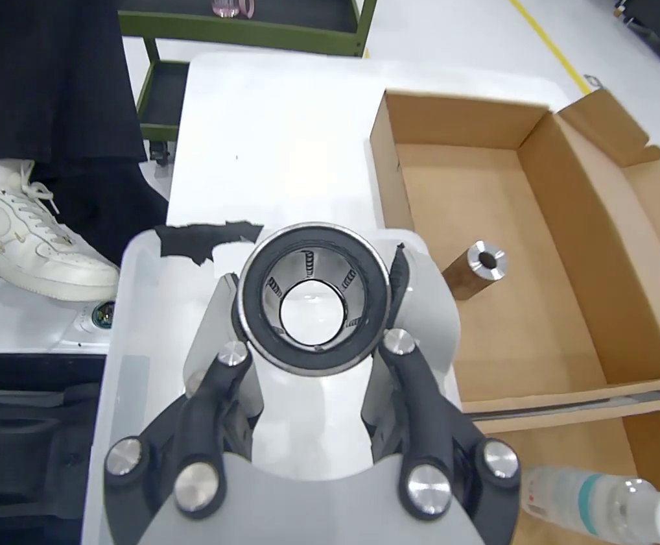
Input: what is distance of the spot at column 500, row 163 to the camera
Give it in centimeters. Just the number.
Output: 39.4
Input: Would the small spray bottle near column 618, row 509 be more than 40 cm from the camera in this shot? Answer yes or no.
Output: No
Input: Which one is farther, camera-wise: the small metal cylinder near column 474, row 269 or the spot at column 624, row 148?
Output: spot at column 624, row 148
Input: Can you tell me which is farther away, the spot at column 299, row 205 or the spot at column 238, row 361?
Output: spot at column 299, row 205
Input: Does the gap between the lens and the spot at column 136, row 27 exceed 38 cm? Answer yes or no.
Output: Yes
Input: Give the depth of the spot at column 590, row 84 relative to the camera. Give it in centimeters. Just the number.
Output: 171.8
